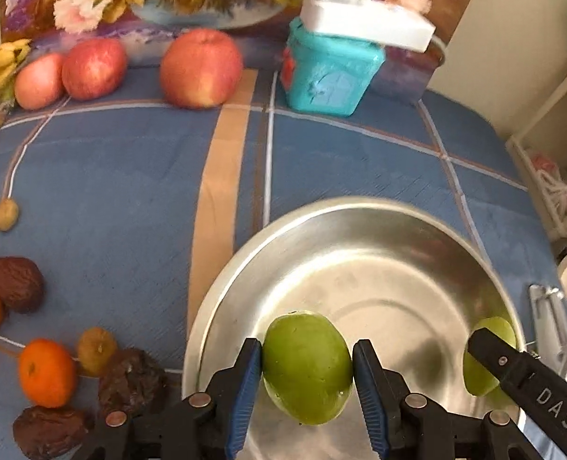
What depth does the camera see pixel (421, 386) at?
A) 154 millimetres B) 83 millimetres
A)
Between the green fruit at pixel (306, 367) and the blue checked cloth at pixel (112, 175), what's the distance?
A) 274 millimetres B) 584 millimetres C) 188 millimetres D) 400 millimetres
C)
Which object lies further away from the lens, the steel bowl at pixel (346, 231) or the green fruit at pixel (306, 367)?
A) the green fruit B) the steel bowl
B)
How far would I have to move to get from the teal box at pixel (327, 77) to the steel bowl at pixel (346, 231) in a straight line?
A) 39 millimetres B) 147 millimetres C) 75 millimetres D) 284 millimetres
B)
